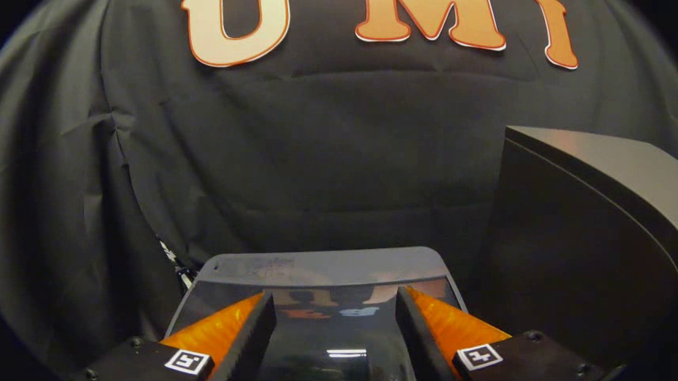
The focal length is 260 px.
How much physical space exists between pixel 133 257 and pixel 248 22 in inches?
31.62

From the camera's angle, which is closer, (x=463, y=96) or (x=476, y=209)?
(x=463, y=96)

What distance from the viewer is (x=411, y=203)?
64.1 centimetres

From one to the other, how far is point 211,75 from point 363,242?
657 millimetres

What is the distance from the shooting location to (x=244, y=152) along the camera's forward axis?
0.608 m

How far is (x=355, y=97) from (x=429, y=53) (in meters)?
0.211

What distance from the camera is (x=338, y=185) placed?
2.061ft

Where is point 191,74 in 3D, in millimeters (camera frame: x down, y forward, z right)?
(-343, 510, -380)

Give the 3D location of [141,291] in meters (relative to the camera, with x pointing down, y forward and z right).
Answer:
(0.358, 0.536, -0.604)

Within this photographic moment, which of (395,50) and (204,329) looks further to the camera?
(395,50)

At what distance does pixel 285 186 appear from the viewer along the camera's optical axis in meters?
0.641

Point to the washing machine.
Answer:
[329,364]

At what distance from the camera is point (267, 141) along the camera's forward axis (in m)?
0.585

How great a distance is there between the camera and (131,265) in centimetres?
53.2

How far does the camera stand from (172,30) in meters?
0.440

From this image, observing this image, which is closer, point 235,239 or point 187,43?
point 187,43

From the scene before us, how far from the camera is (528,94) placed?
474 millimetres

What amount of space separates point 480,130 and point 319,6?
506 mm
